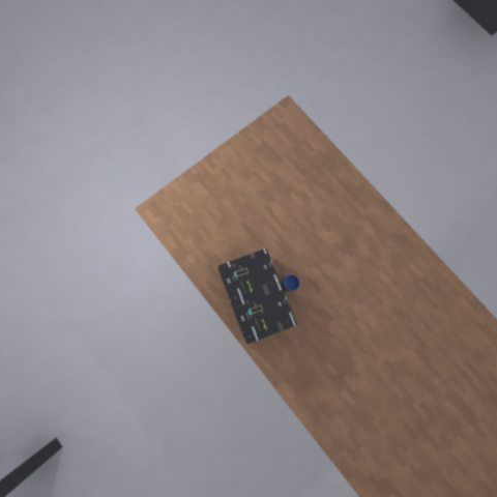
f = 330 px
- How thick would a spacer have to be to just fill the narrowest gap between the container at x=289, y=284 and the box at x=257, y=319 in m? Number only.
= 0.015
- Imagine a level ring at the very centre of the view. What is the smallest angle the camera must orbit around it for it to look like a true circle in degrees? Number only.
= 12
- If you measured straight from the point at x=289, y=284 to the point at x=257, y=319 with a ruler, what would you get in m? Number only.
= 0.151
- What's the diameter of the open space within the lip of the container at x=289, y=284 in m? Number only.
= 0.039
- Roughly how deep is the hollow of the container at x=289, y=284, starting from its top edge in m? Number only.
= 0.028
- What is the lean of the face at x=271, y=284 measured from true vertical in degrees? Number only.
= 90
